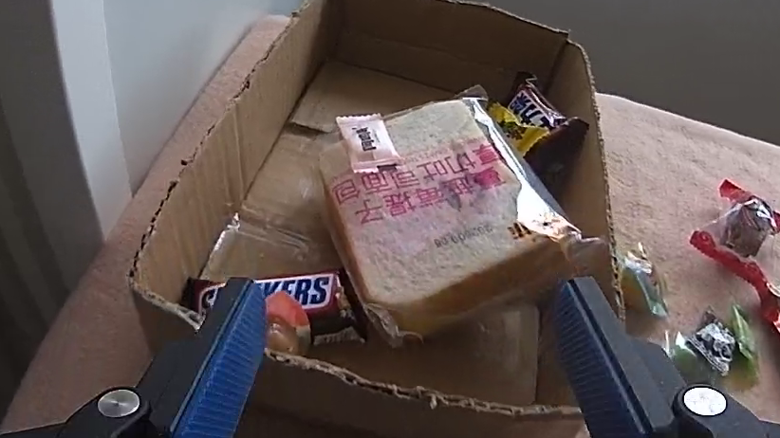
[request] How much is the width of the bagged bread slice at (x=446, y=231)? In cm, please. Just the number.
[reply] 8.5
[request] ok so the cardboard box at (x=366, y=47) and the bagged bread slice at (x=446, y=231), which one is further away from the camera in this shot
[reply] cardboard box
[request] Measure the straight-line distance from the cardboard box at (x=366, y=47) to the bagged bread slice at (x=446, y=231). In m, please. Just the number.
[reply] 0.189
